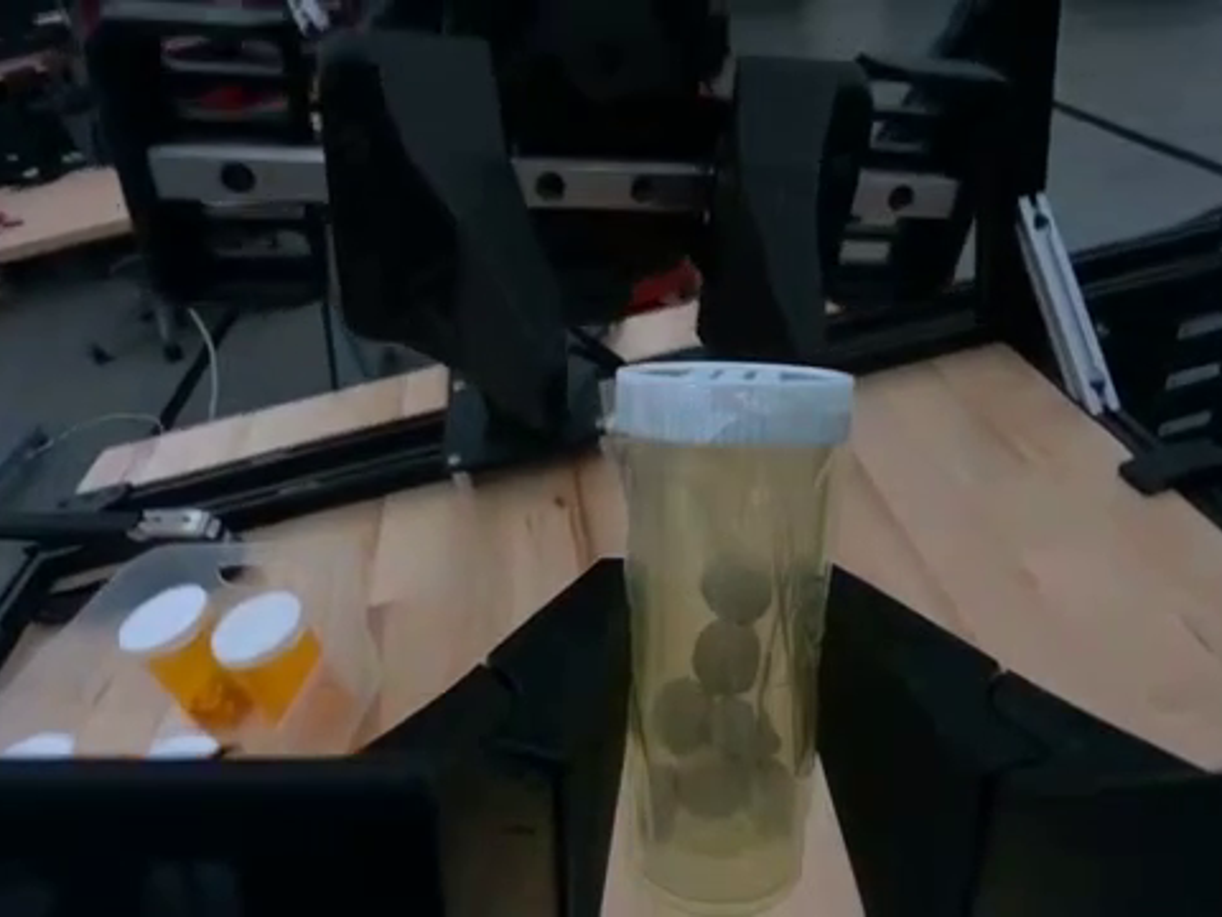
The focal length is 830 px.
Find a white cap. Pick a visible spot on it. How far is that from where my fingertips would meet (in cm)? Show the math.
Where the fingertips would meet: at (731, 610), depth ~ 11.0 cm
White cap: at (686, 403), depth ~ 8.6 cm
Ahead = object depth - fingertip depth = 8.6 - 11.0 = -2.4 cm
Right of the fingertips ~ -0.7 cm
Down from the fingertips ~ -2.6 cm
Distance = sqrt(ahead**2 + right**2 + down**2) = sqrt((-2.4)**2 + (-0.7)**2 + (-2.6)**2) = 3.6 cm
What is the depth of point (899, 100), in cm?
18.6
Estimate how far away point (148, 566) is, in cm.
44.9
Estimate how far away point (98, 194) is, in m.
2.287
